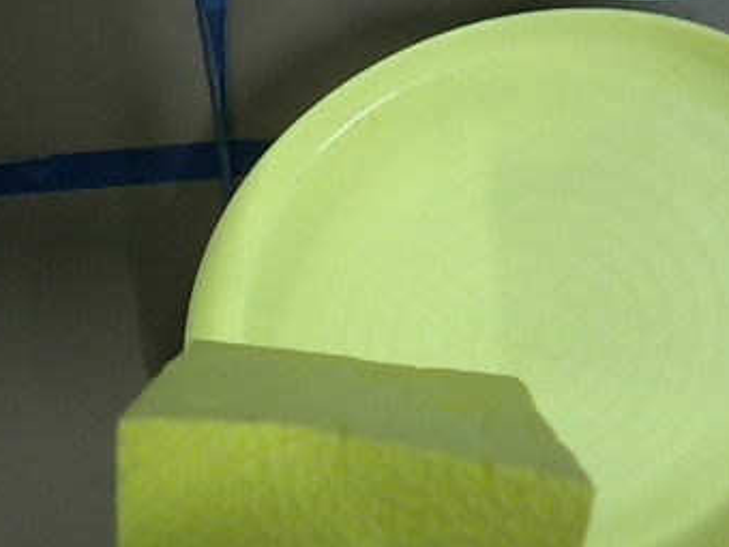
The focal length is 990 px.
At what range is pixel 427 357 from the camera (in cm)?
28.3

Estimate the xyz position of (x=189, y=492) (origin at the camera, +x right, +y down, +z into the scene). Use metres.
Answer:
(-0.021, 0.027, 0.119)

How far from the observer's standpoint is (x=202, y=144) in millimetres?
262

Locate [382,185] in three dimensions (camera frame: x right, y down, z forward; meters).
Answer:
(0.005, -0.023, 0.261)

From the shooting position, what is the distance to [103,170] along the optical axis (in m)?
0.26

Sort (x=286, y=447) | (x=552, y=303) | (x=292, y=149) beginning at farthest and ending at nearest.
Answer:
(x=552, y=303) > (x=292, y=149) > (x=286, y=447)

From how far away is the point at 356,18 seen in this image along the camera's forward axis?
0.832 ft

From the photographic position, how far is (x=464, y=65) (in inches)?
9.74

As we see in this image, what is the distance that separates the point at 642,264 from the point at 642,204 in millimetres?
17

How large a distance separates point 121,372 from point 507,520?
0.19m

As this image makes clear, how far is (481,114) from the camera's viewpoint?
0.26 metres

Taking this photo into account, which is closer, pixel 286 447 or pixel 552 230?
pixel 286 447

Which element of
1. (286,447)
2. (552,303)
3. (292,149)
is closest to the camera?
(286,447)

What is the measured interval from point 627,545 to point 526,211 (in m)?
0.11

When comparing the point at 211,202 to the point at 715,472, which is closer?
the point at 211,202

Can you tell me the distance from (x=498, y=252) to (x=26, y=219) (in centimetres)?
13.0

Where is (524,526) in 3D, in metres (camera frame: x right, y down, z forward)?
(0.019, 0.030, 0.120)

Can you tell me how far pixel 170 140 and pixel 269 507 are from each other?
0.530 ft

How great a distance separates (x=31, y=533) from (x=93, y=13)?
0.17 metres

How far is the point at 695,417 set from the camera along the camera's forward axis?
0.29 meters

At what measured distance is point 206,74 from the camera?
0.26 meters

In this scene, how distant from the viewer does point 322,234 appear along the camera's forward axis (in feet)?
0.86

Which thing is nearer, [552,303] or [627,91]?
[627,91]
